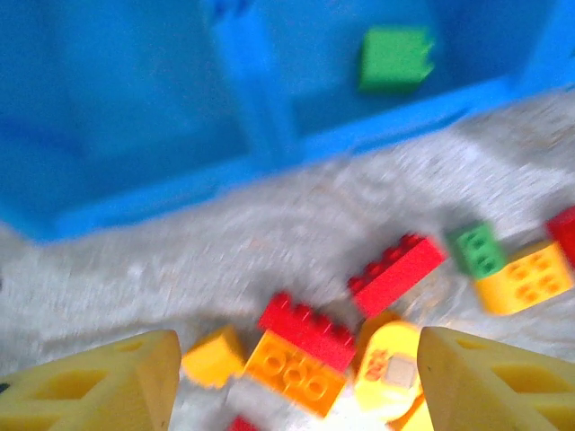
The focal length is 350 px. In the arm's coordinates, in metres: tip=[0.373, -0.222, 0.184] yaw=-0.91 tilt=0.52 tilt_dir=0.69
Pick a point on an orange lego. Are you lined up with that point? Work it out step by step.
Orange lego: at (292, 373)
Where the gripper would land: (300, 281)
Offset right in the image: about -0.006 m
Offset up in the image: about -0.060 m
Image right, in the arm's axes = (cos(yaw), sin(yaw)) = (cos(-0.91), sin(-0.91)) = (0.614, -0.790)
Image up, in the arm's axes = (-sin(yaw), cos(yaw)) = (0.790, 0.614)
Move = offset right * image right + offset up * image up = -0.006 * (0.614, -0.790) + (-0.060) * (0.790, 0.614) = (-0.051, -0.032) m
Target = tip + move = (0.373, -0.222) + (-0.051, -0.032) = (0.322, -0.254) m
Length of the move = sqrt((-0.051)^2 + (-0.032)^2) = 0.060 m
Lined up (within 0.02 m)? 0.060 >= 0.02, so no
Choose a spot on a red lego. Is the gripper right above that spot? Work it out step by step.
Red lego: at (310, 329)
Where the gripper would land: (300, 281)
Offset right in the image: about 0.006 m
Offset up in the image: about -0.026 m
Image right, in the arm's axes = (cos(yaw), sin(yaw)) = (cos(-0.91), sin(-0.91)) = (0.614, -0.790)
Image up, in the arm's axes = (-sin(yaw), cos(yaw)) = (0.790, 0.614)
Move = offset right * image right + offset up * image up = 0.006 * (0.614, -0.790) + (-0.026) * (0.790, 0.614) = (-0.017, -0.021) m
Target = tip + move = (0.373, -0.222) + (-0.017, -0.021) = (0.356, -0.243) m
Length of the move = sqrt((-0.017)^2 + (-0.021)^2) = 0.027 m
Lined up (within 0.02 m)? 0.027 >= 0.02, so no
